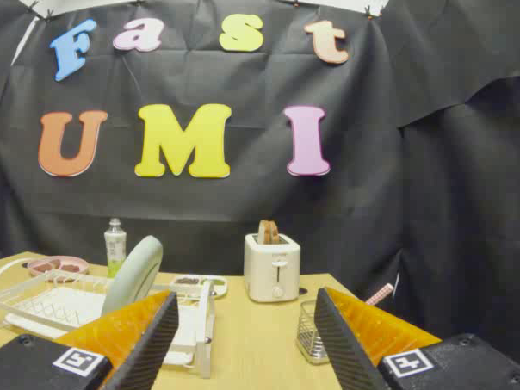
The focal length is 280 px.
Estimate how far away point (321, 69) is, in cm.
107.0
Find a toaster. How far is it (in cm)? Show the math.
Position in the image: (273, 259)
Edges: (244, 268), (299, 268)
Span in pixels = 299 - 244 = 55 px
Physical span ~ 13.4 cm
Depth = focal length * physical span / span in pixels = 280 * 13.4 / 55 = 68.2 cm
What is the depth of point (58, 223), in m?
0.87
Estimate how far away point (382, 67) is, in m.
1.06
